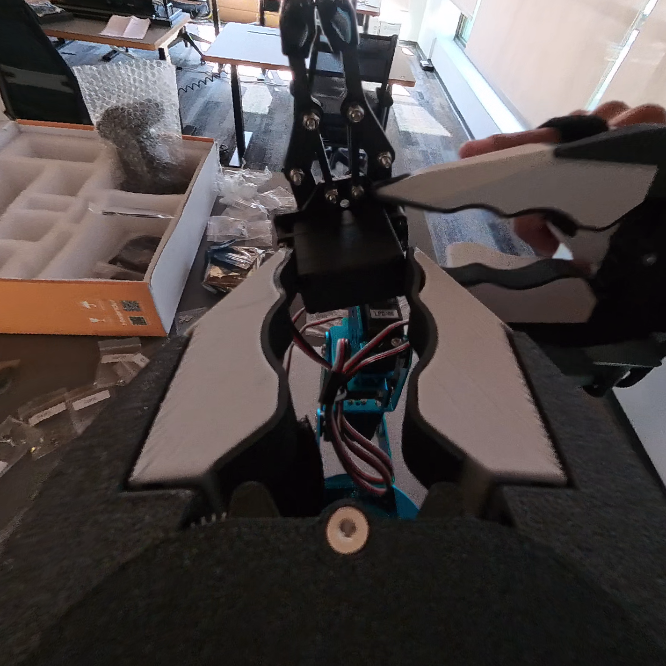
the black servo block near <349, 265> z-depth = 0.132 m
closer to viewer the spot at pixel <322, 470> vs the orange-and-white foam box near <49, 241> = the spot at pixel <322, 470>
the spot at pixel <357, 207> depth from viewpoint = 0.149 m
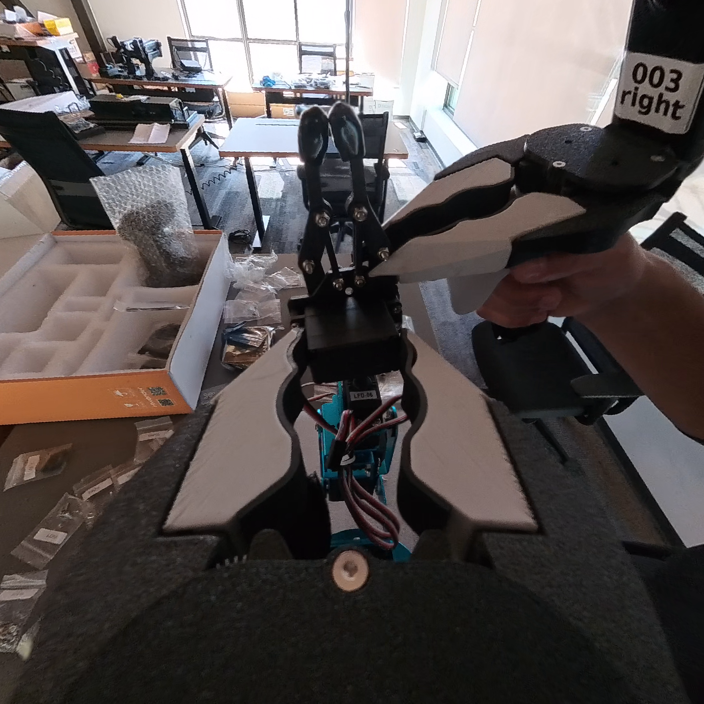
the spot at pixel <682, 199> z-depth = 1.441 m
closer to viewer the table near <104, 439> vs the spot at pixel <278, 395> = the spot at pixel <278, 395>
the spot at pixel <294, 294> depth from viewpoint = 0.606 m
